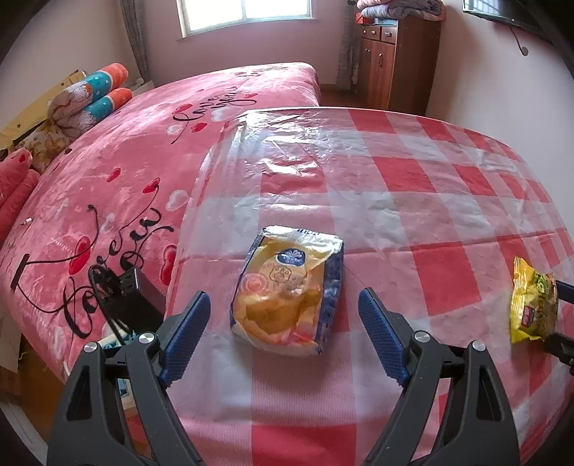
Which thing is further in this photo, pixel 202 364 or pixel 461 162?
pixel 461 162

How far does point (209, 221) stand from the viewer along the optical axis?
169 millimetres

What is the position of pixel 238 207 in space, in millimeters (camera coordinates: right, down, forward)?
(-36, -22, 175)

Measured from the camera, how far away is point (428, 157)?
0.207 m

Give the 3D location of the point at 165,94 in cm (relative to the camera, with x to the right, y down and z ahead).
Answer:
(-68.0, -80.1, 94.2)

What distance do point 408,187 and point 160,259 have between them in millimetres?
312

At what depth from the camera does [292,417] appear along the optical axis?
0.285 feet

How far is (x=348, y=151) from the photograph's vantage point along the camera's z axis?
213 mm

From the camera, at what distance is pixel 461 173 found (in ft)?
0.628

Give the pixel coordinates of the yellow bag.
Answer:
[532, 305]

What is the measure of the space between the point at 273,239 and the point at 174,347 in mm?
90

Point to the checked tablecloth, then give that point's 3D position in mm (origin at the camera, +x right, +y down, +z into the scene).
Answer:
(412, 179), at (127, -54, 185)

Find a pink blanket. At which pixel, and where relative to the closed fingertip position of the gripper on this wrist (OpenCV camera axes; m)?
[125,161], offset (-0.444, -0.239, 0.347)

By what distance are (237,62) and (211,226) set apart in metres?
2.478

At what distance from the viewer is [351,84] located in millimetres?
1833

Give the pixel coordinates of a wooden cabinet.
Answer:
[394,53]

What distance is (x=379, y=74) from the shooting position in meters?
1.168

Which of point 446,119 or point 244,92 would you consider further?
point 446,119

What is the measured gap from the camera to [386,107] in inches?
46.82

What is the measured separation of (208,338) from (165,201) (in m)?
0.303

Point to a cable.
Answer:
(99, 299)

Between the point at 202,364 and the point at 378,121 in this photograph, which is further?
the point at 378,121
